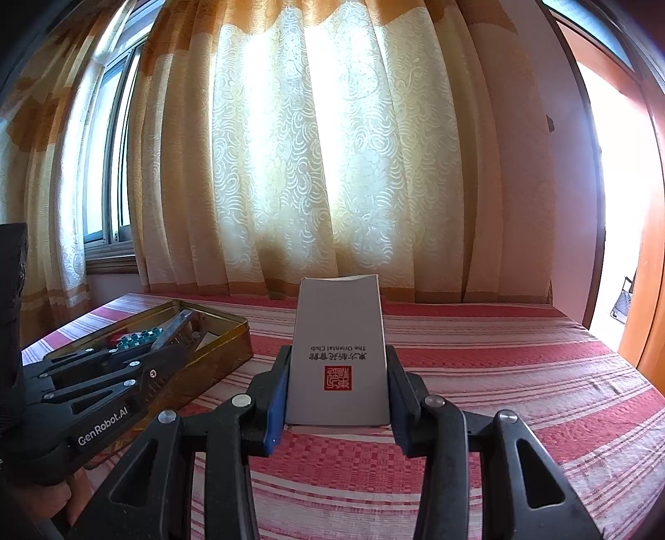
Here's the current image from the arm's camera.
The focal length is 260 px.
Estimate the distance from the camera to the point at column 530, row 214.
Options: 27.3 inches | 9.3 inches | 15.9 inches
15.9 inches
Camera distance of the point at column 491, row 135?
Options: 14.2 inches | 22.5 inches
14.2 inches
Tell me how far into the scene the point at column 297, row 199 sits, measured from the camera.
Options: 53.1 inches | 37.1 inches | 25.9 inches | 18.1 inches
18.1 inches
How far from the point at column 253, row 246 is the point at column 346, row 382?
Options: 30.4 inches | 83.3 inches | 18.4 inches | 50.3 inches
18.4 inches
